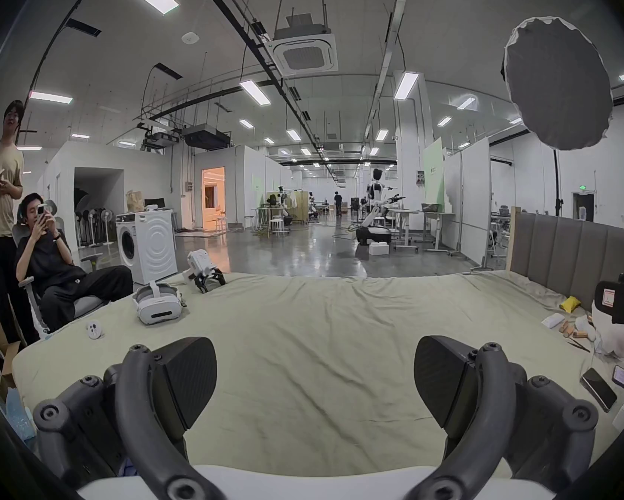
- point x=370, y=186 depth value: 3.885 m
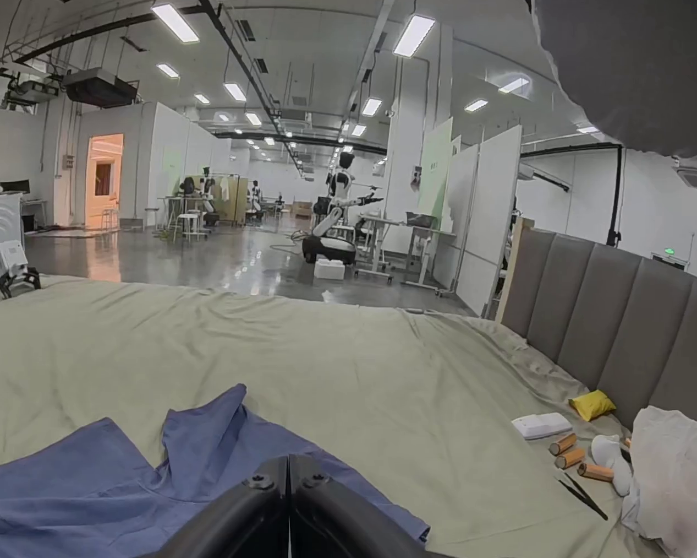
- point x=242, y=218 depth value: 6.597 m
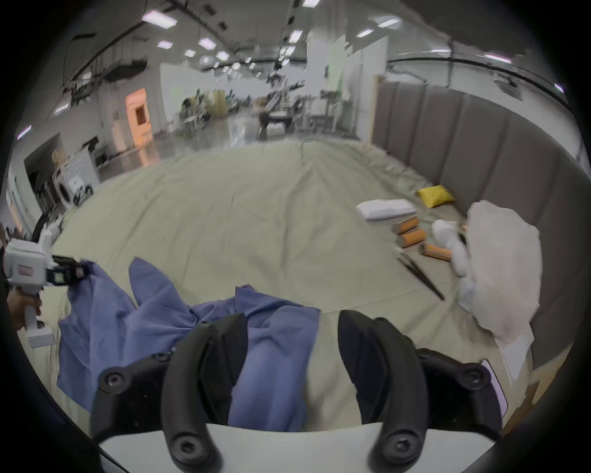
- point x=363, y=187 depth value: 0.409 m
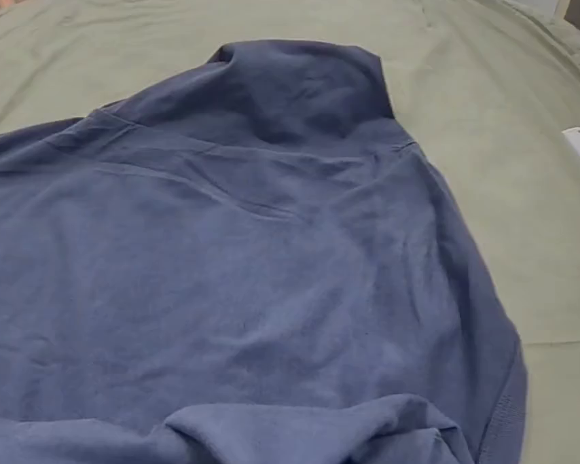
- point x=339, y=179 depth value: 0.224 m
